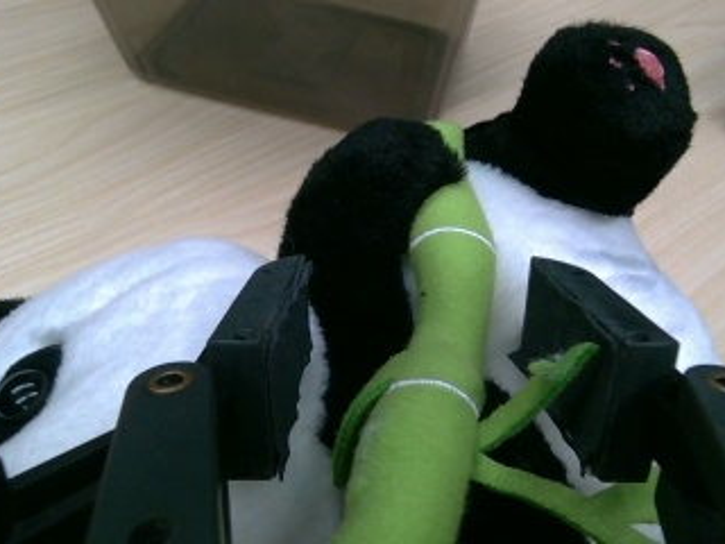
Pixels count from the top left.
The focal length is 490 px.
far object point column 712, row 30 vs point column 234, row 173 - point column 712, row 30
dist point column 712, row 30 to point column 245, row 87 - 350 millimeters
depth to point column 393, row 193 - 136 millimeters
point column 236, row 141 z distance from camera - 277 millimeters
Distance (point column 234, row 173, point column 393, row 193) - 152 millimeters
point column 379, row 153 distance from lens - 138 millimeters
point column 370, row 270 depth value - 141 millimeters
